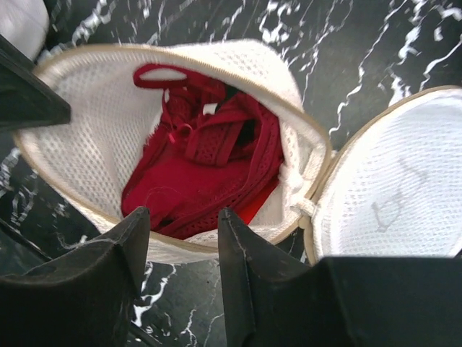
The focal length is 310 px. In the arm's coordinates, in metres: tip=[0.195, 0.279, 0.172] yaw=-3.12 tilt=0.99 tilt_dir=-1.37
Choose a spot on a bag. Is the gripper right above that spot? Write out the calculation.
Bag: pixel (392, 202)
Where the gripper would land: (206, 211)
Error right in the picture ≈ 0.133 m
Error up in the picture ≈ 0.006 m
Picture right, in the arm's axes = (cos(yaw), sin(yaw)) = (cos(-3.12), sin(-3.12)) = (-1.000, -0.022)
Picture up, in the arm's axes = (-sin(yaw), cos(yaw)) = (0.022, -1.000)
Move = error right × picture right + error up × picture up = 0.133 × (-1.000, -0.022) + 0.006 × (0.022, -1.000) = (-0.133, -0.009) m
New position = tip + move = (0.195, 0.279) + (-0.133, -0.009) = (0.062, 0.270) m
Length of the move = √((-0.133)² + (-0.009)²) = 0.133 m
Lined up (within 0.02 m)? 0.133 ≥ 0.02, so no
